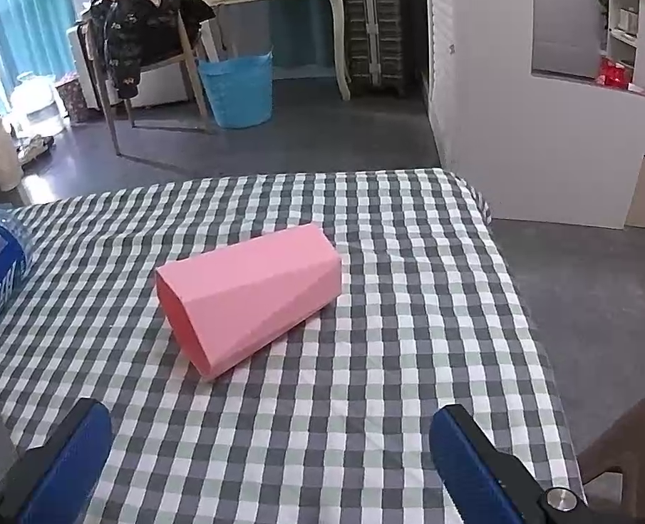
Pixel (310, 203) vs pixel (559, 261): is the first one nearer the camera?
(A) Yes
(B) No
(A)

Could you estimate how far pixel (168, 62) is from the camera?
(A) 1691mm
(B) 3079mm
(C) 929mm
(A)

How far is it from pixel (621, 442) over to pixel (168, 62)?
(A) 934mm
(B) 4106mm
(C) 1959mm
(C)

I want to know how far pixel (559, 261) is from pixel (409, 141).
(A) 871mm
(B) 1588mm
(A)

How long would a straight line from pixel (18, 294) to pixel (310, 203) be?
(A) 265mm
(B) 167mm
(A)

